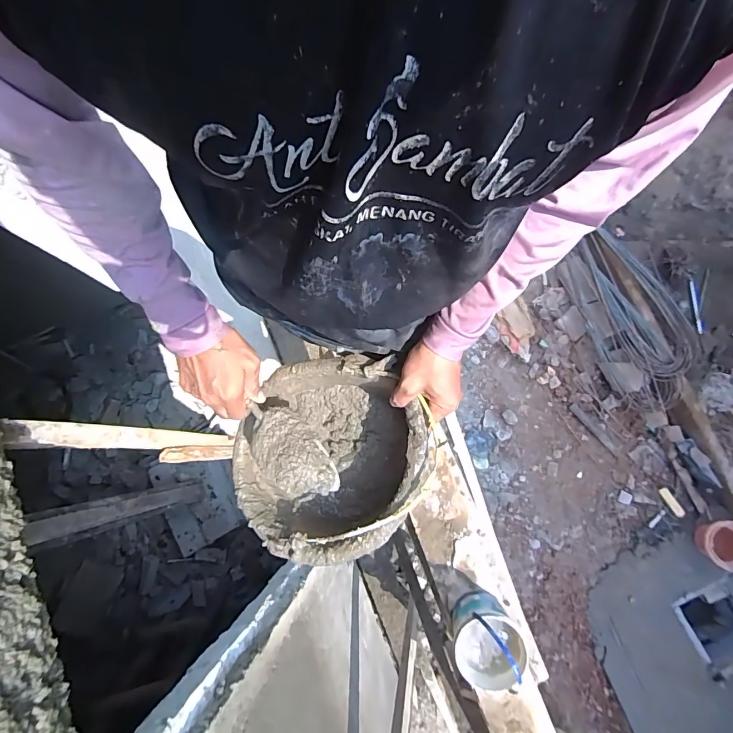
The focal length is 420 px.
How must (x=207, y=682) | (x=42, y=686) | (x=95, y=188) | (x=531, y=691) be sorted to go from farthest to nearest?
(x=531, y=691) → (x=207, y=682) → (x=42, y=686) → (x=95, y=188)

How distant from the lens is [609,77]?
180mm

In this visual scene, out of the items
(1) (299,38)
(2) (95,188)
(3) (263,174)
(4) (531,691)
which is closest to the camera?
(1) (299,38)

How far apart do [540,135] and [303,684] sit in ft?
4.67

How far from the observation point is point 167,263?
0.43m

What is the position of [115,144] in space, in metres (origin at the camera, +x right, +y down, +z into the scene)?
(-0.225, -0.199, 0.373)

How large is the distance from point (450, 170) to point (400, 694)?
1.95 metres

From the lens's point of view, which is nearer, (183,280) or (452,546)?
(183,280)

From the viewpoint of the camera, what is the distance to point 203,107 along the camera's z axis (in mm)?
201

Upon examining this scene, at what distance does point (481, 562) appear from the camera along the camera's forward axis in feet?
4.26

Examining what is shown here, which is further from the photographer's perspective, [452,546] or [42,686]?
[452,546]

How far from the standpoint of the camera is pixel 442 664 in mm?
1507

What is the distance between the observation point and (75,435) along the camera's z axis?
76.9 centimetres

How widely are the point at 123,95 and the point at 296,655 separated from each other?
139.3 centimetres

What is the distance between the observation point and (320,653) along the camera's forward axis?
4.456 ft

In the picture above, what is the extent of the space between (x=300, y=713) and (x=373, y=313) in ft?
3.96

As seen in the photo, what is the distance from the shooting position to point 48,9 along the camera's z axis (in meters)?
0.17

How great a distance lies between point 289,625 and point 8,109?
1.33 metres

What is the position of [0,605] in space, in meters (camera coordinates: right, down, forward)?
(-0.429, 0.280, 0.488)

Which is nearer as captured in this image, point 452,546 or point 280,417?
point 280,417

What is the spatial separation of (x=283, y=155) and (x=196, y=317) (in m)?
0.28

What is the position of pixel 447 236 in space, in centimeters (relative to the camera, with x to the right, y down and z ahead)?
(5.7, -9.1, 29.1)

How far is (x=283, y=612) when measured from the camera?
48.17 inches
